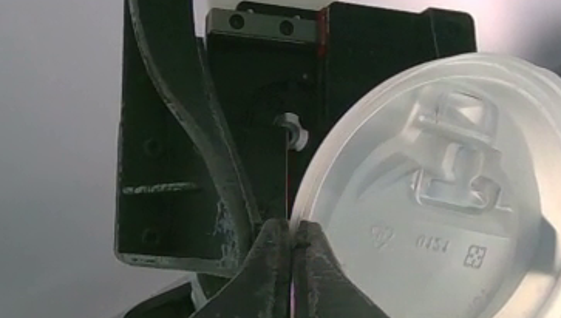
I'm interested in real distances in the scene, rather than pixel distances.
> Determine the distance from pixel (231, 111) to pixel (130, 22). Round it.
It's about 5 cm.
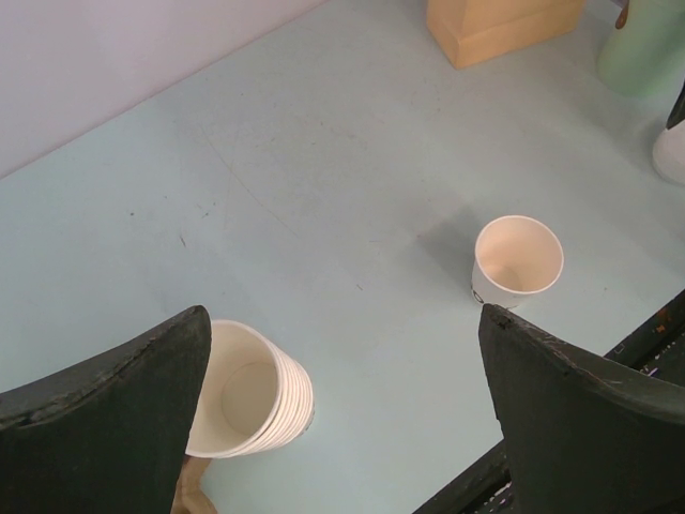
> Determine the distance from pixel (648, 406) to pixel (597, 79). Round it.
It's about 76 cm.
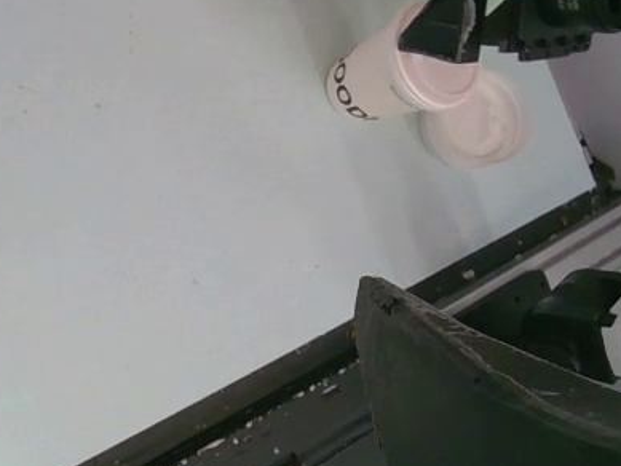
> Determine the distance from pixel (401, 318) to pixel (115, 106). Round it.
It's about 46 cm.
